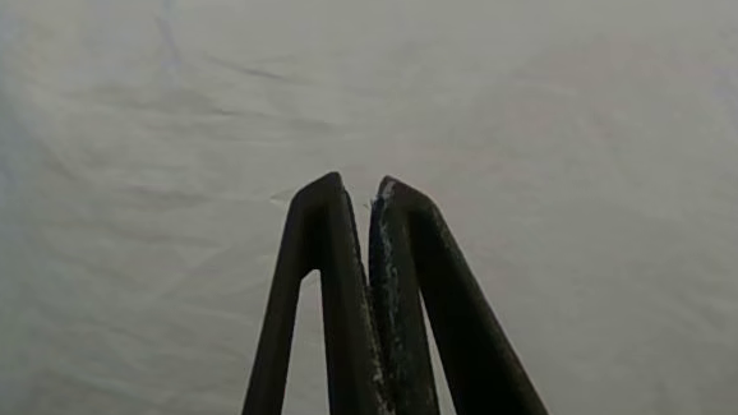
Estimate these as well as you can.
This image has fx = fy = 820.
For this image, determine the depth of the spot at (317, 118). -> approximately 0.280 metres
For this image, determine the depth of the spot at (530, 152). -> approximately 0.278 metres
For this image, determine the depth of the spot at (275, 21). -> approximately 0.293 metres
